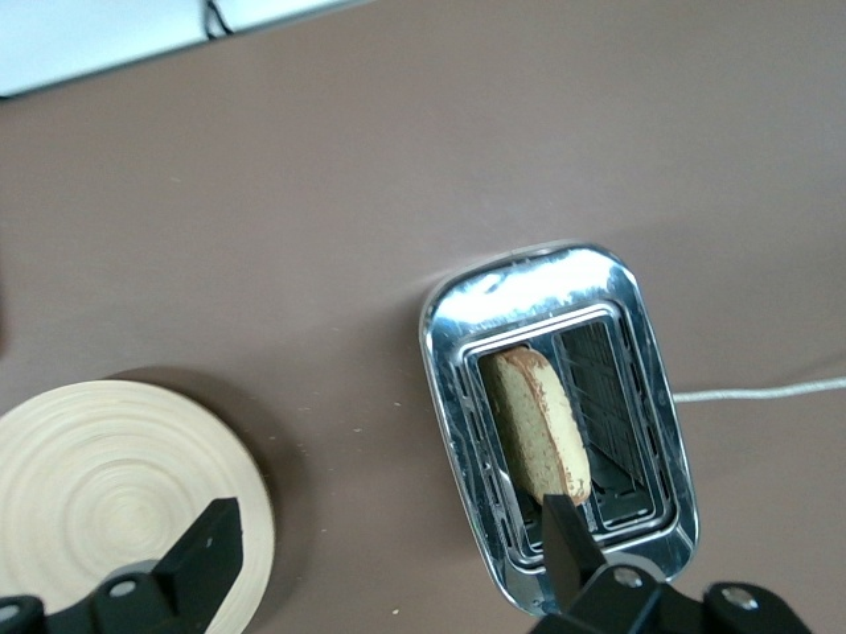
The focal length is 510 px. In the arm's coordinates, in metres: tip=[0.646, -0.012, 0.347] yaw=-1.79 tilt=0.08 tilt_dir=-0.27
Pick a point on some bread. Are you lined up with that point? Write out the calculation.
Bread: at (530, 403)
Spot straight below the gripper: (411, 365)
Error right in the picture ≈ 0.078 m
Error up in the picture ≈ -0.001 m
Picture right, in the arm's axes = (cos(yaw), sin(yaw)) = (cos(-1.79), sin(-1.79)) = (-0.217, -0.976)
Picture up, in the arm's axes = (-sin(yaw), cos(yaw)) = (0.976, -0.217)
Move = error right × picture right + error up × picture up = 0.078 × (-0.217, -0.976) + (-0.001) × (0.976, -0.217) = (-0.018, -0.076) m
Target = tip + move = (0.646, -0.012) + (-0.018, -0.076) = (0.628, -0.088) m
Distance to move = √((-0.018)² + (-0.076)²) = 0.078 m
Lined up (within 0.02 m)? 0.078 ≥ 0.02, so no
